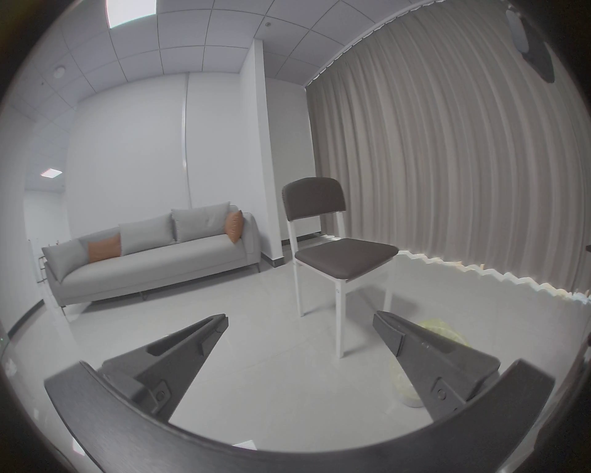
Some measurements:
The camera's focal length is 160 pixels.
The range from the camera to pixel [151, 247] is 140.1 cm.
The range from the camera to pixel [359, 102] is 161.4 cm.
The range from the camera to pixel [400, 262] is 144.8 cm.
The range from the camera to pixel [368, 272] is 59.1 cm.
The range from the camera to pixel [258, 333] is 80.8 cm.
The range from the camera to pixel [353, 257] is 61.5 cm.
